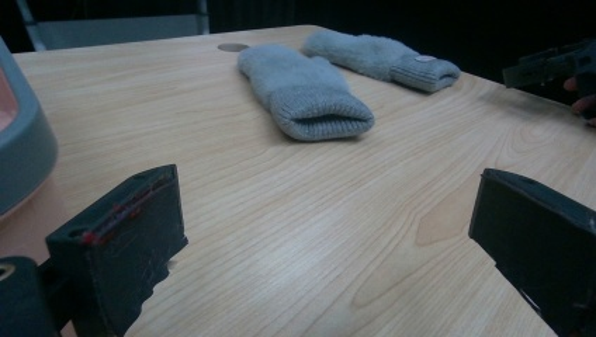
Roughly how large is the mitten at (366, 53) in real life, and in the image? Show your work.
Physical span ≈ 21.0 cm
Edges: (311, 35), (453, 82)
Span in the image = sqrt((453 - 311)^2 + (82 - 35)^2) = 150 px
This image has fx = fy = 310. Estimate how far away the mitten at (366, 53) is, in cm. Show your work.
Distance = focal length * physical span / span in the image = 310 * 21.0 / 150 = 43.4 cm
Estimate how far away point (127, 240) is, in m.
0.06
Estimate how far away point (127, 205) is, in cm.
6.4
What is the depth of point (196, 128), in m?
0.26
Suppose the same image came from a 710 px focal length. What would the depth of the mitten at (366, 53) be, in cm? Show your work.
Distance = focal length * physical span / span in the image = 710 * 21.0 / 150 = 99.4 cm
